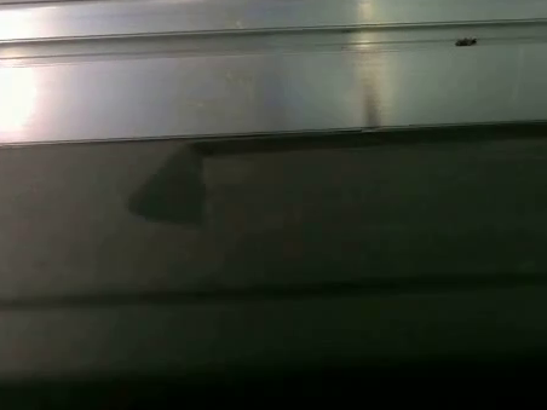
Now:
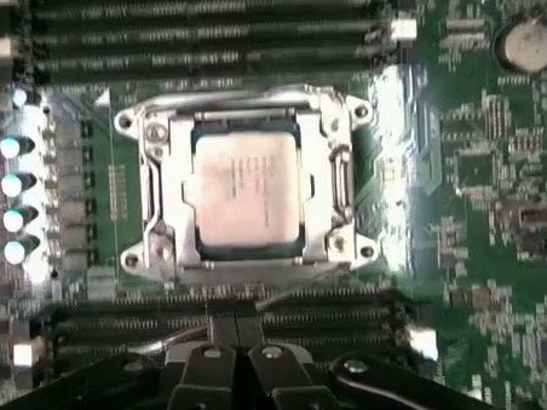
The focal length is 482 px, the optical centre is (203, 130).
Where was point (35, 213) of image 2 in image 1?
out of view
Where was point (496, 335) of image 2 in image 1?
out of view
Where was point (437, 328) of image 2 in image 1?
out of view
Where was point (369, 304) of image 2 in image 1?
out of view
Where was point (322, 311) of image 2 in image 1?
out of view
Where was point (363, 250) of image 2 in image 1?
out of view
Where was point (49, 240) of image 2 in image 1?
out of view
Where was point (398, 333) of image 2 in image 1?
out of view
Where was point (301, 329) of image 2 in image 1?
out of view
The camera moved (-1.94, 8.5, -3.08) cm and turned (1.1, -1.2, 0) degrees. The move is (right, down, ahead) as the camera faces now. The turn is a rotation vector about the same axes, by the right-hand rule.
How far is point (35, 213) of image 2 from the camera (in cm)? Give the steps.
In image 1: out of view, so can't triangulate
Depth by eye ~ 19.3 cm
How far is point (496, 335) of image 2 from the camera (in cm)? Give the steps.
In image 1: out of view, so can't triangulate
Depth by eye ~ 19.1 cm
